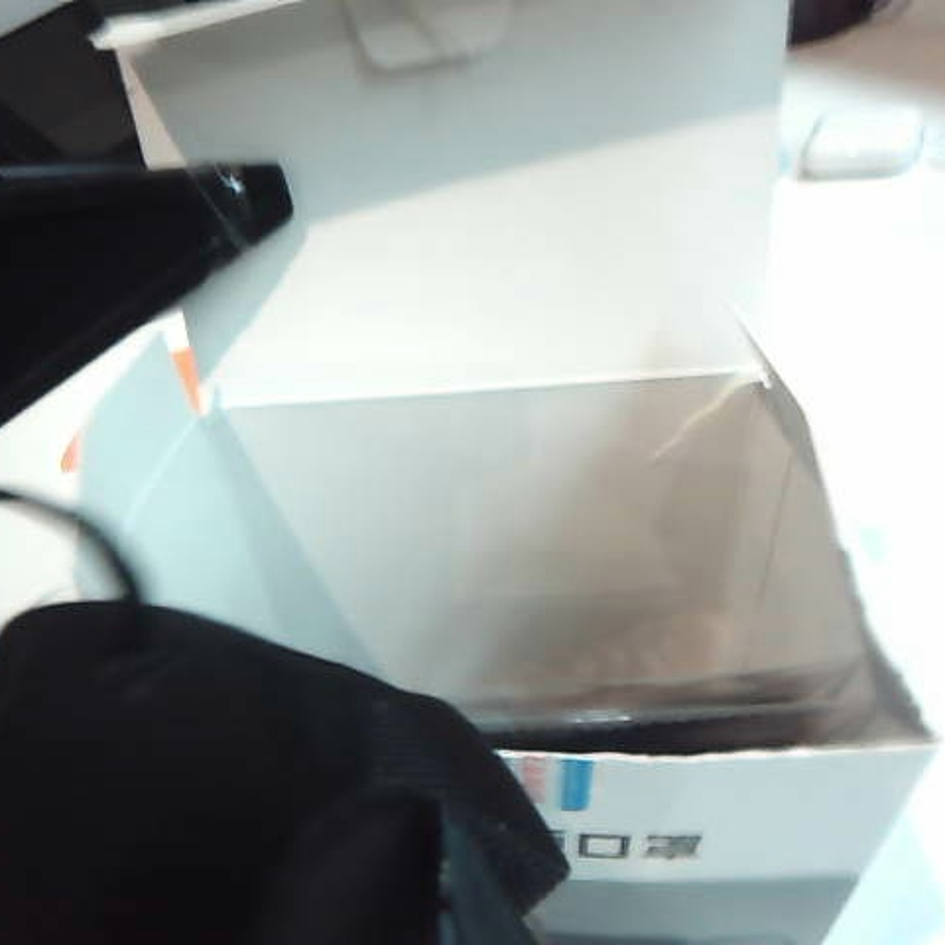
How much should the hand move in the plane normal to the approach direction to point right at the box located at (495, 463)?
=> 3.7 cm to the right, 3.0 cm down
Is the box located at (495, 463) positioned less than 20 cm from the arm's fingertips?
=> yes
